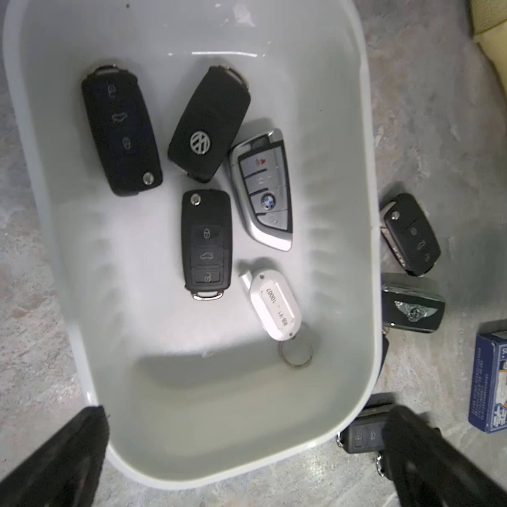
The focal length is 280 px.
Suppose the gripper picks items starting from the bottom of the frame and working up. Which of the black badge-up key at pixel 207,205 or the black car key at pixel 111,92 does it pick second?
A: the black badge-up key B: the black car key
B
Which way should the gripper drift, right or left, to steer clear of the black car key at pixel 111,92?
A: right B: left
A
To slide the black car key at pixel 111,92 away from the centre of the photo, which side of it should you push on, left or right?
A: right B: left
A
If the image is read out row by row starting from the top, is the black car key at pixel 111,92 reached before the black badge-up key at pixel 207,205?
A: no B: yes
B
